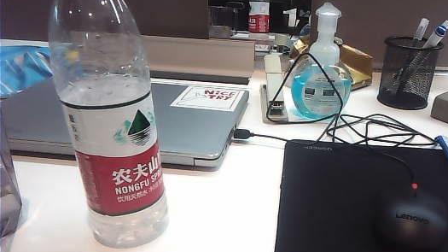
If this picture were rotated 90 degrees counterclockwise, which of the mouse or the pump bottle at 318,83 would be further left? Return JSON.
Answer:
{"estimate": "the pump bottle"}
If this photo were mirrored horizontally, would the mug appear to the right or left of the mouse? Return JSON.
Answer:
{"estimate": "right"}
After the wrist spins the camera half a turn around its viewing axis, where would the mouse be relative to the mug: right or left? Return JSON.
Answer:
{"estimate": "left"}
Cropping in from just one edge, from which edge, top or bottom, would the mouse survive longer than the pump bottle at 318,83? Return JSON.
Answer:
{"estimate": "top"}
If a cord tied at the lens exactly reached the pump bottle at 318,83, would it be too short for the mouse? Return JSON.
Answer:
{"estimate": "no"}
